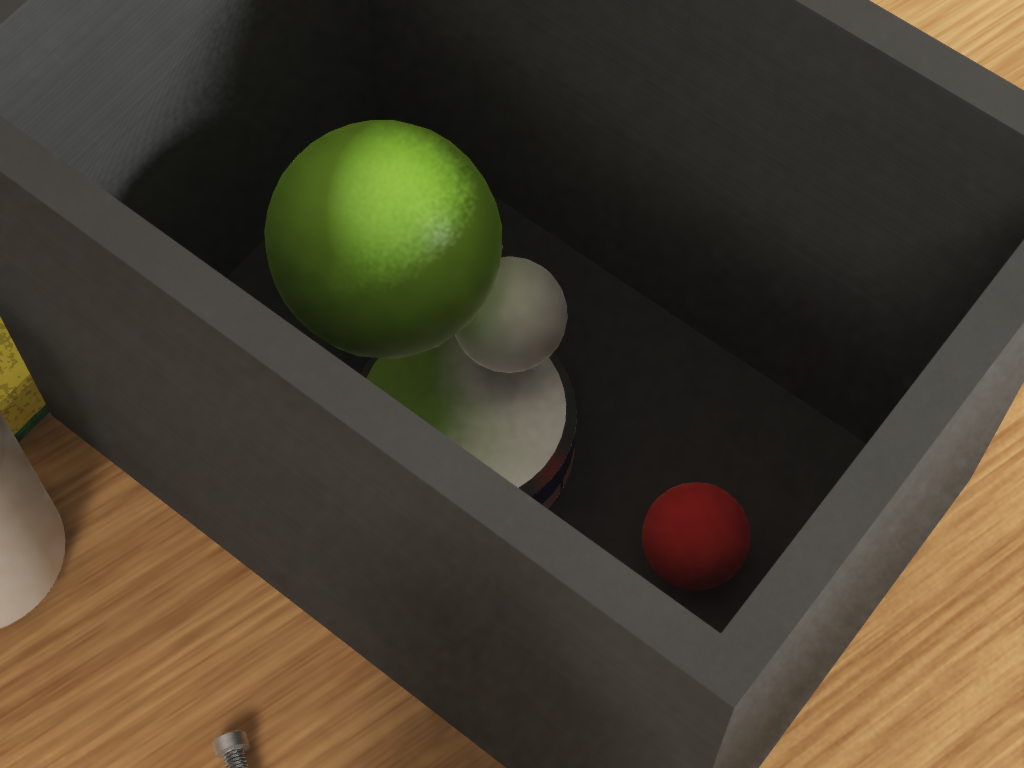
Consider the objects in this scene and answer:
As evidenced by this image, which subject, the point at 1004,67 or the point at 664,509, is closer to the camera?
the point at 664,509

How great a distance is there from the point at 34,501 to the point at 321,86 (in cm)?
19.8

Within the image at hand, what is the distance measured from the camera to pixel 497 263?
24.63 inches

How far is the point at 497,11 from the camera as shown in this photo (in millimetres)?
649

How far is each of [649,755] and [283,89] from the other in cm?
30.6

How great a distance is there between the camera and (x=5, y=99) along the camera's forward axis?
0.554 metres

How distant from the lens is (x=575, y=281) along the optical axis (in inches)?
29.22

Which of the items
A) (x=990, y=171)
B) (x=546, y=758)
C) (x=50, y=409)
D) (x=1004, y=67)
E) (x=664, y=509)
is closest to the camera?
(x=990, y=171)

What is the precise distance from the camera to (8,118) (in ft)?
1.840

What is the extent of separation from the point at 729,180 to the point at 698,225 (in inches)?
1.56

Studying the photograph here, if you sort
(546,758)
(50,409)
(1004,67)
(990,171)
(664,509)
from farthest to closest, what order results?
(1004,67) > (50,409) > (664,509) > (546,758) > (990,171)

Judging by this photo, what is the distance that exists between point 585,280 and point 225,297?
0.902 feet

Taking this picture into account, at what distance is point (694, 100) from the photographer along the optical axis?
1.998ft

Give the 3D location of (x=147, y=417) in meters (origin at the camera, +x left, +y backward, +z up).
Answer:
(0.123, -0.614, -0.011)

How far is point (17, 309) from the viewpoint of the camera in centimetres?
62.1

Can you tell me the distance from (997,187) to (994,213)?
0.012 metres

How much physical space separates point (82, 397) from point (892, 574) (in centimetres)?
29.7

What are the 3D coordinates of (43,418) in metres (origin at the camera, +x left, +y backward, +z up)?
(0.185, -0.718, -0.014)

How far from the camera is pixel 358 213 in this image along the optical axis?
59.3cm

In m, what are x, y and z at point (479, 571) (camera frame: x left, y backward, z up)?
(0.009, -0.493, -0.051)

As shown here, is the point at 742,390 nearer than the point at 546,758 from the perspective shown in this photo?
No

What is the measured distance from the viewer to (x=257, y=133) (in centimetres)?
69.6
